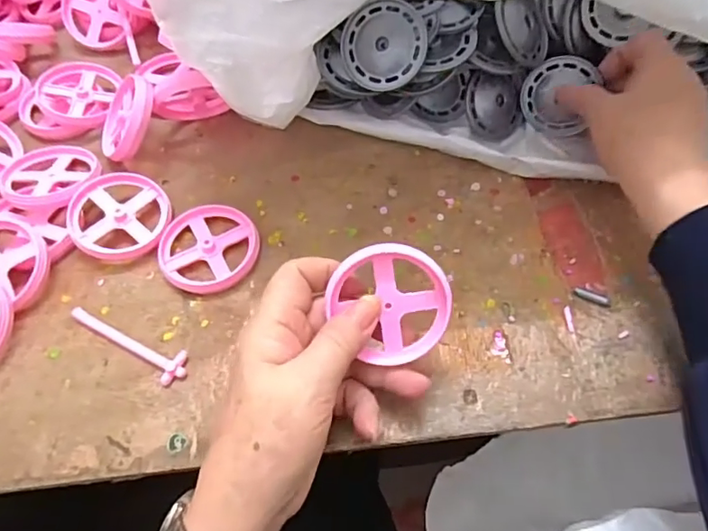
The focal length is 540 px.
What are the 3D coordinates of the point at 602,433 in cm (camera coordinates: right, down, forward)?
(20.7, 13.9, 44.9)

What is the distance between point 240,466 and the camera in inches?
9.29

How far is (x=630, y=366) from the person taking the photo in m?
0.32

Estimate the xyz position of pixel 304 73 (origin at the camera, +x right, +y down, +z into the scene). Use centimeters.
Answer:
(-3.2, -12.7, 35.0)

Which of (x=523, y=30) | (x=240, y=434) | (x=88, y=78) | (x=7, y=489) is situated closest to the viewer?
(x=240, y=434)

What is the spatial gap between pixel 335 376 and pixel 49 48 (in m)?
0.44

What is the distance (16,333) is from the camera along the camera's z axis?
0.34m

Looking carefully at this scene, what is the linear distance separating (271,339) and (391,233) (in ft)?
0.47

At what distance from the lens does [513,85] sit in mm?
400

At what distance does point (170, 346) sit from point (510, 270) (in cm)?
22.1

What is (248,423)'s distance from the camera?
23.9cm

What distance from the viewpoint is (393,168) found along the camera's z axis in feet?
1.32

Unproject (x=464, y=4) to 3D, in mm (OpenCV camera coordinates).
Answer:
(76, -180, 359)

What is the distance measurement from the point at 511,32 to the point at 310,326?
0.797ft

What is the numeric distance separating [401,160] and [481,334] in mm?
148

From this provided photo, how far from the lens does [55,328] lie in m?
0.35

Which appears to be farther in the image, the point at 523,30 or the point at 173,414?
the point at 523,30

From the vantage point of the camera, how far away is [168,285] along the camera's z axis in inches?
13.98

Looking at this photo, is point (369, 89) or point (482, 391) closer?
point (482, 391)

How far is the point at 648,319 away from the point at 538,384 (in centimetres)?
8.4

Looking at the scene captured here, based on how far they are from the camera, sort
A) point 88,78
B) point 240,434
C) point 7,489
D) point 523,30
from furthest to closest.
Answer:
1. point 88,78
2. point 523,30
3. point 7,489
4. point 240,434

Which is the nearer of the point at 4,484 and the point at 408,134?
the point at 4,484

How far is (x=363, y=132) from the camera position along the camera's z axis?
1.363 ft
